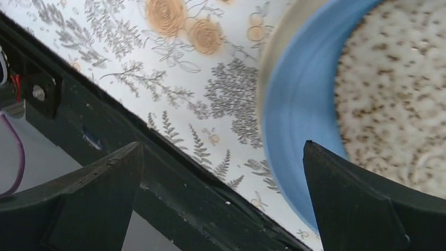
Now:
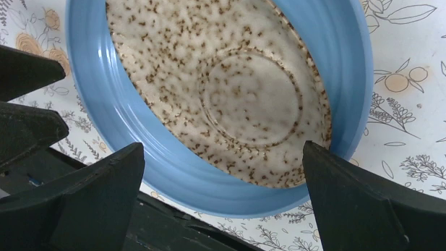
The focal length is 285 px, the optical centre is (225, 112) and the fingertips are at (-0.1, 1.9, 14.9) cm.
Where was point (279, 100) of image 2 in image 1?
out of view
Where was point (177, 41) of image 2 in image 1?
[429, 93]
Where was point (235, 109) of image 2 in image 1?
out of view
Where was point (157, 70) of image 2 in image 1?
[375, 109]
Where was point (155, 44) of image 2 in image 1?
[394, 84]
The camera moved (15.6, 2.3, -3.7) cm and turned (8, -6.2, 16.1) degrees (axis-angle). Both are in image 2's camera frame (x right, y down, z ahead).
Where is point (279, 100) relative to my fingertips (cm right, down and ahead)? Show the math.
Same point in image 1: out of view, so can't triangulate
Depth by eye ≈ 17.0 cm
Right of the camera = (x - centre x) × depth / focal length = (279 - 225) × 17.0 / 285 = 3.2 cm
Down from the camera = (y - centre y) × depth / focal length = (100 - 112) × 17.0 / 285 = -0.7 cm
Offset = (right, down, depth) - fingertips = (3.2, -0.7, 17.0) - (-0.1, 1.9, 14.9) = (3.3, -2.6, 2.1) cm
Between the fingers? no
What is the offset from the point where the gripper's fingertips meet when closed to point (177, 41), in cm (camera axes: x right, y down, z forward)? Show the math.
Same point in image 1: (429, 93)
Lens distortion: small
With the camera's turn undone = (429, 93) rotated by (-8, 6.2, -16.1) degrees = (467, 68)
Disparity in x = 467 - 177 = 290 px
Pixels from centre = 467 - 225 = 242 px
Depth = (focal length × move right - pixels from centre × move ahead) / disparity = (285 × 15.6 - 242 × (-3.7)) / 290 = (4446 - (-895.4)) / 290 = 5341.4 / 290 = 18.4 cm
Right of the camera = (x - centre x) × depth / focal length = (177 - 225) × 18.4 / 285 = -3.1 cm
Down from the camera = (y - centre y) × depth / focal length = (41 - 112) × 18.4 / 285 = -4.6 cm
Offset = (right, down, depth) - fingertips = (-3.1, -4.6, 18.4) - (-0.1, 1.9, 14.9) = (-3.0, -6.5, 3.5) cm
Between the fingers? no
